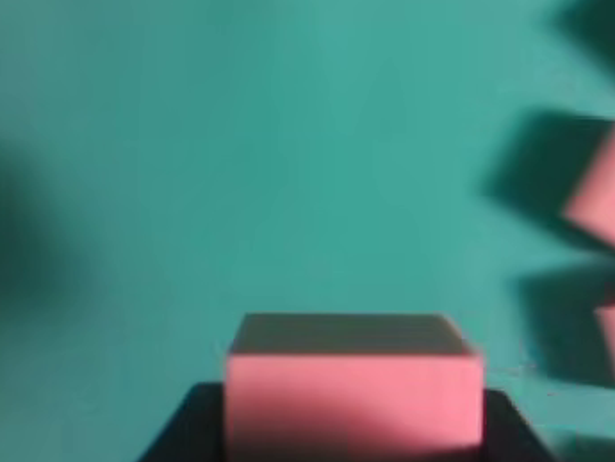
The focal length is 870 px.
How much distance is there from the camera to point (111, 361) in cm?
29.0

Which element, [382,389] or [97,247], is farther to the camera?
[97,247]

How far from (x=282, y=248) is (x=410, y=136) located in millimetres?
53

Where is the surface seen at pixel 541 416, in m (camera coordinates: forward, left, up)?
(0.256, -0.068, -0.054)

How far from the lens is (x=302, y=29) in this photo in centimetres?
26.3

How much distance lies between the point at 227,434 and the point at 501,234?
16.6 cm

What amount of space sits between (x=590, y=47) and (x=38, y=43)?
17.4cm

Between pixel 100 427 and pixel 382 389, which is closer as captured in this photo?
pixel 382 389

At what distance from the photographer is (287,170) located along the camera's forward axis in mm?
268

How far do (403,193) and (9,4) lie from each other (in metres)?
0.144

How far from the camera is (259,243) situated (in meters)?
0.273

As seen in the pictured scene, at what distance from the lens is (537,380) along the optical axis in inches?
10.03

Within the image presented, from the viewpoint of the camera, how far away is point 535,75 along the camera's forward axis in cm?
24.7

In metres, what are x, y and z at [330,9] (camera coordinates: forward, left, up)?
(0.261, -0.007, 0.067)

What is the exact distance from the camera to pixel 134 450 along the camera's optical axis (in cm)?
29.1

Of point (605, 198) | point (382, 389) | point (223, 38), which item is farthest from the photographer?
point (223, 38)

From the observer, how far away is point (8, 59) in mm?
291

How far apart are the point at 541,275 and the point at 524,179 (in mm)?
28

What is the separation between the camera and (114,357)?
290mm

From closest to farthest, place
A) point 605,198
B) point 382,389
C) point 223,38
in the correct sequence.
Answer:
point 382,389 → point 605,198 → point 223,38

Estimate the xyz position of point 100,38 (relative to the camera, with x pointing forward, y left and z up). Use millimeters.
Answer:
(282, 66, 62)

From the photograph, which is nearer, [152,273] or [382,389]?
[382,389]

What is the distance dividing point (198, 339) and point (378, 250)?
2.57 inches
